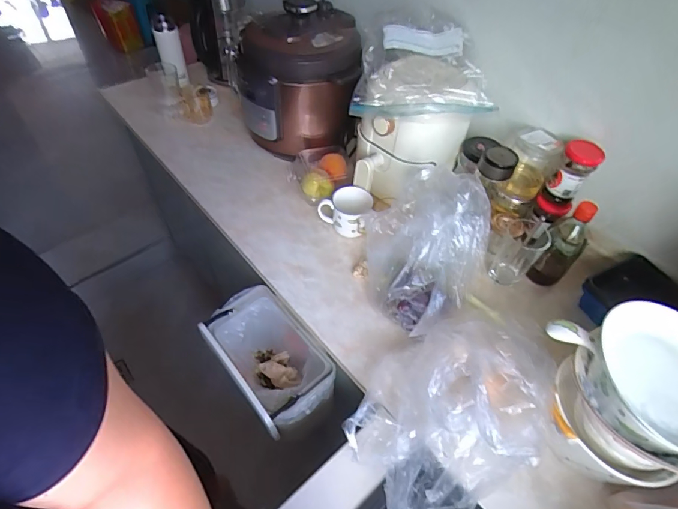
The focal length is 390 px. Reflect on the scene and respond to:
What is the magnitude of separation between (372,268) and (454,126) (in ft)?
0.985

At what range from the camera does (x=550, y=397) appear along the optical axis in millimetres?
490

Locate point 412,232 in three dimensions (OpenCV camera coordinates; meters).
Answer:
(0.117, -0.035, 0.628)

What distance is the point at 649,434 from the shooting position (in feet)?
1.439

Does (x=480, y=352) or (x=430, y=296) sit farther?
(x=430, y=296)

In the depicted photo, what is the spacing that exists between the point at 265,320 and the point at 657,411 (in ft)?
2.152

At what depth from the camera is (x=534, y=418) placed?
17.45 inches

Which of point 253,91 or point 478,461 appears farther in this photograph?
point 253,91

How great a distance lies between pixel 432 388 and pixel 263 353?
46.3cm

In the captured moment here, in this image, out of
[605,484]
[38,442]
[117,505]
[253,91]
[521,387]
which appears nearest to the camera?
[38,442]

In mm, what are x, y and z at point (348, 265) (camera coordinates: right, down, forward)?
(20, 22, 779)

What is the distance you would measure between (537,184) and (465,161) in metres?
0.146

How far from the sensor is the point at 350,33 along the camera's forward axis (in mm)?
817

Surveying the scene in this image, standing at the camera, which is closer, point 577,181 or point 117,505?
point 117,505

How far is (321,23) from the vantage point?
0.782 meters

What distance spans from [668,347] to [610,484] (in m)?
0.211

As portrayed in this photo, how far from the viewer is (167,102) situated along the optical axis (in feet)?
3.340

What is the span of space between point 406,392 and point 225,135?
73.9 cm

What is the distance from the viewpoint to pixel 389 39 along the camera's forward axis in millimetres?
684

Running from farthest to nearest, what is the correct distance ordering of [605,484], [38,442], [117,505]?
1. [605,484]
2. [117,505]
3. [38,442]

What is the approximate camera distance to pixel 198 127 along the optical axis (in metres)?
1.013

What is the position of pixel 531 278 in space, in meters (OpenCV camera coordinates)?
(0.369, 0.047, 0.756)

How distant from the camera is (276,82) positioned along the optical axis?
0.768 metres
